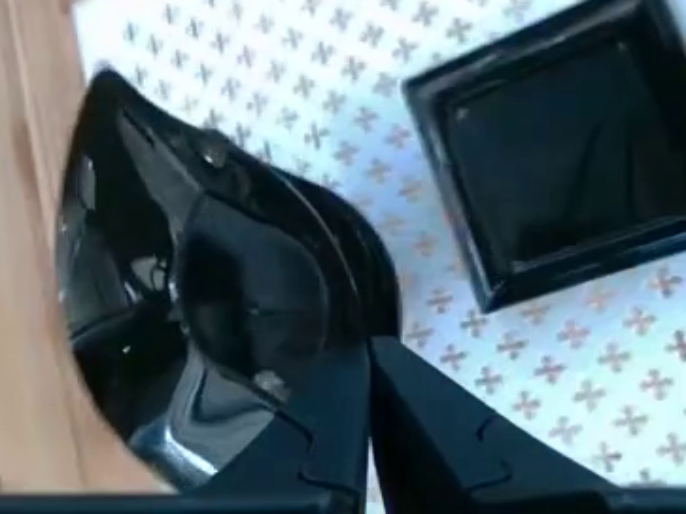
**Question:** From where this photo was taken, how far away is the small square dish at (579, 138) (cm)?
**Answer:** 15.2 cm

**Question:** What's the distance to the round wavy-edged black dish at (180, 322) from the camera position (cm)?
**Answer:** 14.5 cm

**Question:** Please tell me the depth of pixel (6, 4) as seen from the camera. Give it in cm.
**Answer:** 42.8 cm

